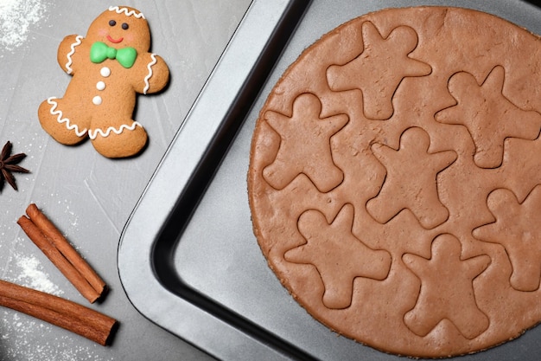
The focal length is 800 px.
Q: 20 centimeters — is the green icing bow tie located at 112,54 closer than that to the camera? True or false?
A: False
Q: What's the distance to pixel 486,110 from the camera position? Tell me briefly.
A: About 50.7 centimeters from the camera.
Q: Work out how far the cinnamon stick located at 61,254 is from the camera's viewpoint. Tell me briefly.
A: The cinnamon stick located at 61,254 sits about 54.7 centimeters away.
Q: I'd like the distance from the camera to pixel 110,187. Tell me briefly.
A: 55.4 centimeters.
Q: What's the 3D distance the cinnamon stick located at 61,254 to the green icing bow tie located at 112,54? Tell me briefly.
A: Straight line: 14.1 centimeters.
